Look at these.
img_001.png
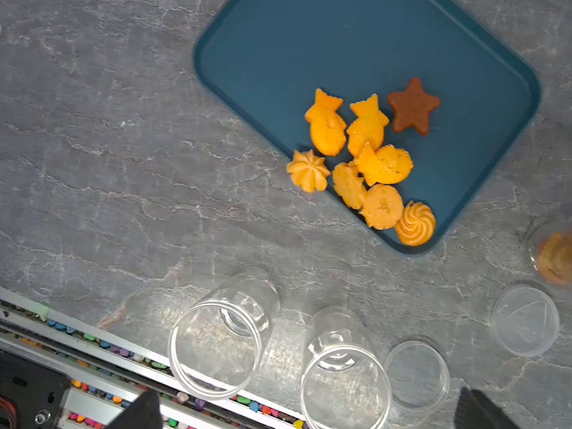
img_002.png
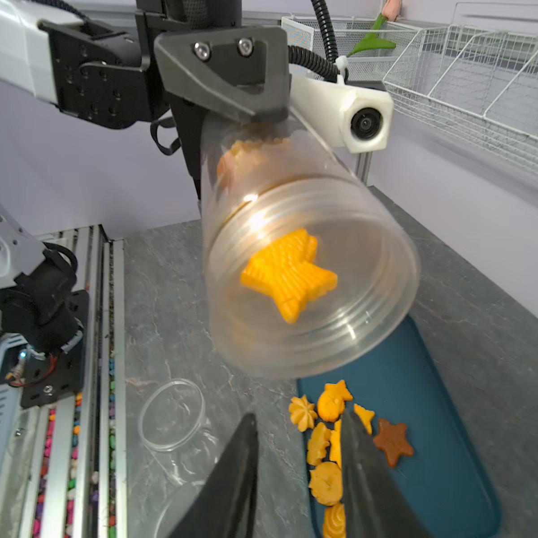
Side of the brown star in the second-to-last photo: right.
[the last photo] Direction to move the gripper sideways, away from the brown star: left.
